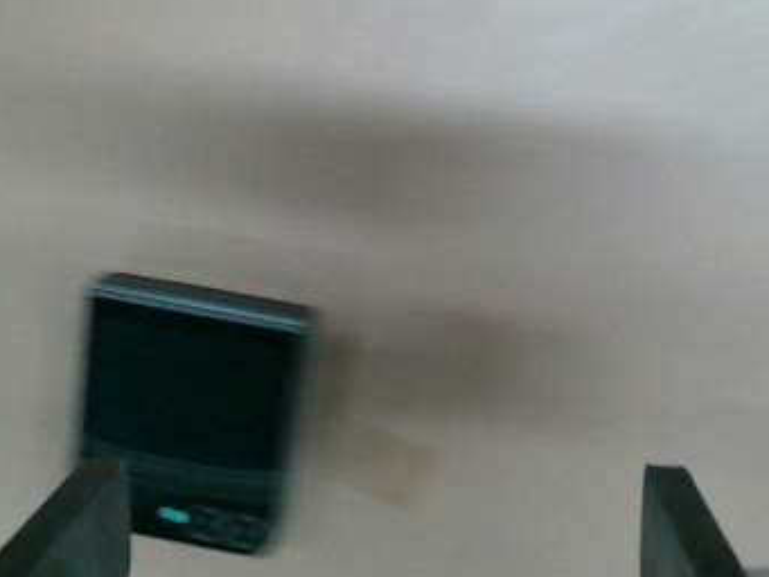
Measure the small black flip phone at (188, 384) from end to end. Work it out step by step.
Physical size: about 8.5 cm
Edges: (159, 534), (207, 288)
Size in pixels = sqrt((207 - 159)^2 + (534 - 288)^2) = 251 px
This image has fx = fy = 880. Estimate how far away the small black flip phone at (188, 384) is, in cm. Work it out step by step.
Depth = focal length * physical size / size in pixels = 880 * 8.5 / 251 = 29.8 cm
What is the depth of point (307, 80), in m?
0.28
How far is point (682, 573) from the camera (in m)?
0.12
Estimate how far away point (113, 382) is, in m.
0.28
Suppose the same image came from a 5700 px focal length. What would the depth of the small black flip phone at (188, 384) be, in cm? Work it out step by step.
Depth = focal length * physical size / size in pixels = 5700 * 8.5 / 251 = 193.0 cm
